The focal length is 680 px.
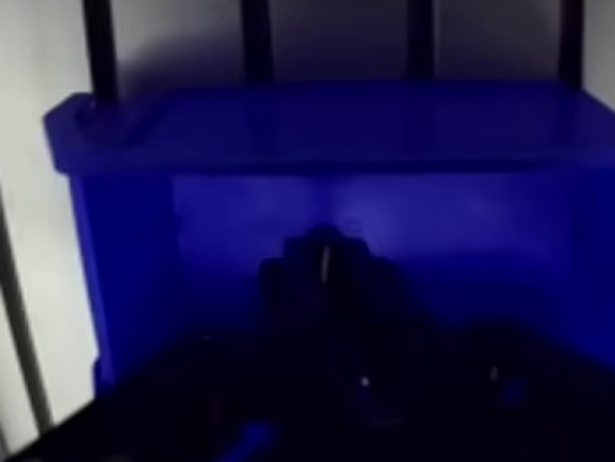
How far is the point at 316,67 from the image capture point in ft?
0.669

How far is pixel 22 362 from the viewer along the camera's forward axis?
25.7cm

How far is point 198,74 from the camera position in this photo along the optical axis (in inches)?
8.08

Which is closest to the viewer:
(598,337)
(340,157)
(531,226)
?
(340,157)

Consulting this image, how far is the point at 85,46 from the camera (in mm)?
201

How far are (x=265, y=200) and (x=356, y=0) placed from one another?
0.231 ft

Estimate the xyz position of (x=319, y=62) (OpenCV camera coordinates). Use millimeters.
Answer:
(4, -51, 203)

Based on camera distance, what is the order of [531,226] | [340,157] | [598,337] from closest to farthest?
[340,157]
[598,337]
[531,226]

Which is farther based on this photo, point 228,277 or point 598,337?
point 228,277

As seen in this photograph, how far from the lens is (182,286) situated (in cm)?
23.2

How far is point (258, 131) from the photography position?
158mm

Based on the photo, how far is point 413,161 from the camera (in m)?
0.138

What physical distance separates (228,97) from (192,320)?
8.7 cm

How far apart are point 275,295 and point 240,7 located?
93 millimetres

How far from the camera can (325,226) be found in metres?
0.224

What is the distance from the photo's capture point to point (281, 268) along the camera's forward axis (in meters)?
0.170

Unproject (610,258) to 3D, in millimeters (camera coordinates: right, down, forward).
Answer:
(91, 9, 188)

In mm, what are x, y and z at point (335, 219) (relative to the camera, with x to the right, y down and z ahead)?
(9, -4, 224)

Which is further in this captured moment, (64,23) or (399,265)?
(399,265)

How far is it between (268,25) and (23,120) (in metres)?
0.088

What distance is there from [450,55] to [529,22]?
0.093 feet

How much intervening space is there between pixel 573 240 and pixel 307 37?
11.1cm
